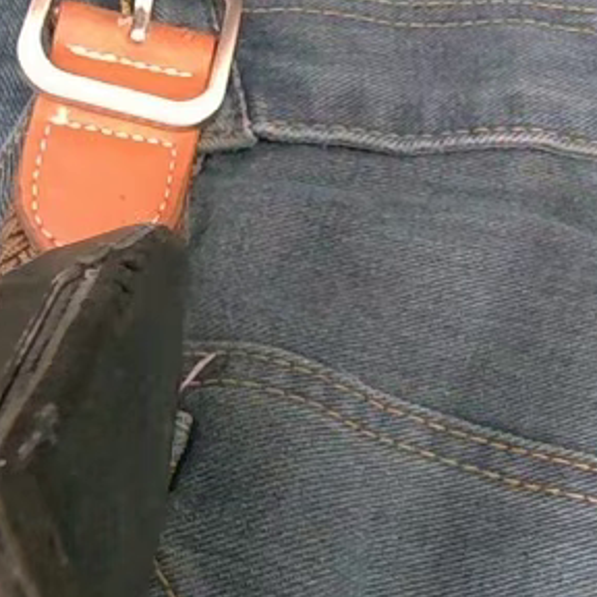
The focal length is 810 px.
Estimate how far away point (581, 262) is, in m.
0.173
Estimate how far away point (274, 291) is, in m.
0.159
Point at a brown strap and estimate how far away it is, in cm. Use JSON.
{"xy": [98, 173], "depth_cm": 13.9}
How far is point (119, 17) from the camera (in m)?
0.147
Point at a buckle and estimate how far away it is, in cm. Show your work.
Location: (71, 86)
Endpoints: (33, 4), (231, 64)
Size in the image = sqrt((231 - 33)**2 + (64 - 4)**2) = 207 px
Physical size ~ 3.6 cm
Distance from the camera = focal length * physical size / size in the image = 810 * 3.6 / 207 = 14.1 cm
